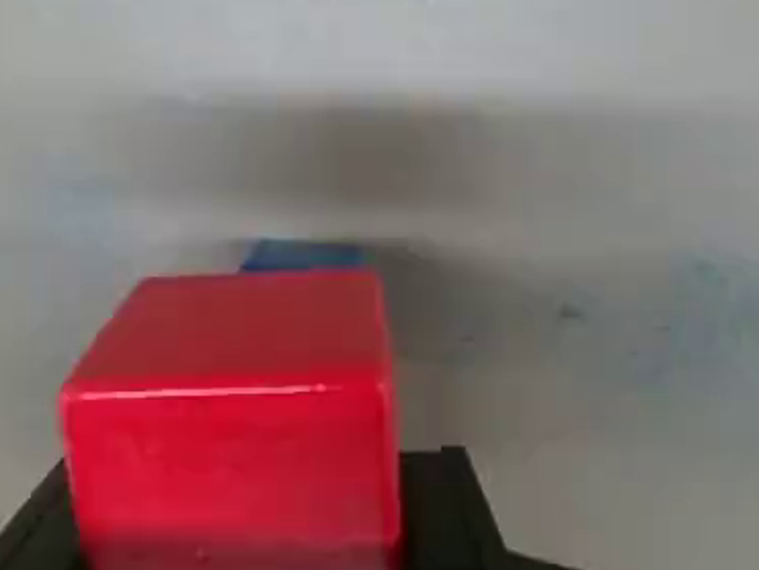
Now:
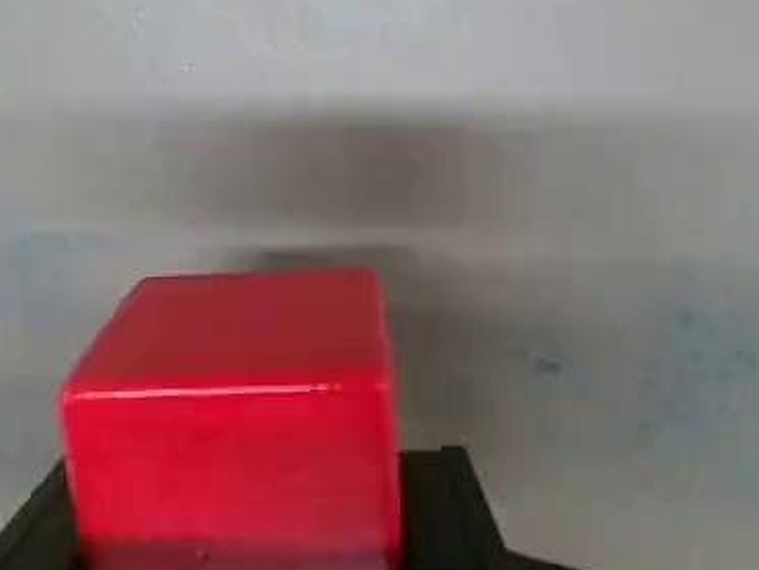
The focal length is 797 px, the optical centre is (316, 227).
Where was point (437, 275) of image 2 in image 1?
[450, 255]
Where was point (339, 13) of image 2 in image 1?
[346, 2]
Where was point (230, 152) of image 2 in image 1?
[244, 142]
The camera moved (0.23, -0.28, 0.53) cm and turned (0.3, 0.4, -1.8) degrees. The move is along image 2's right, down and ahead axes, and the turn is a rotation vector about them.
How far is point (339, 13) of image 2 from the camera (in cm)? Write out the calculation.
Same point in image 1: (346, 2)
Lens distortion: small
With the camera's turn undone = (346, 2) rotated by (-0.3, -0.4, 1.8) degrees = (347, 8)
Parallax in x = 347 - 339 = 8 px, too small to triangulate
Estimated depth ~ 21.2 cm
